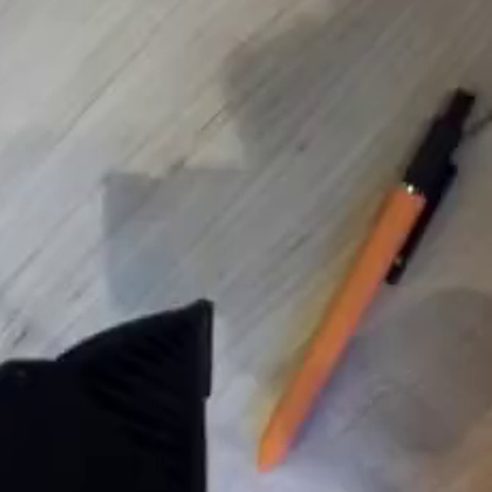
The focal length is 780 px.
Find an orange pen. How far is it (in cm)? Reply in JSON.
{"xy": [416, 197], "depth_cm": 24.4}
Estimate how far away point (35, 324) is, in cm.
27.7
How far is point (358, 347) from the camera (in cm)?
27.0
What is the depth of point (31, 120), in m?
0.255
